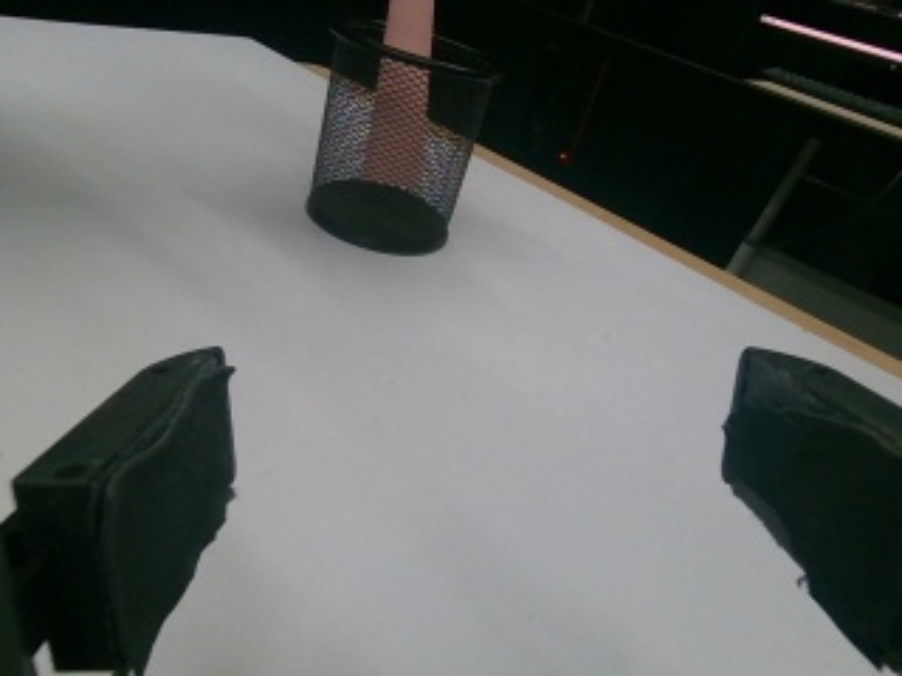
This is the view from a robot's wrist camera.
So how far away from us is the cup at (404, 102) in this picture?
287 mm
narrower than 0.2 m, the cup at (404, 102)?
Yes
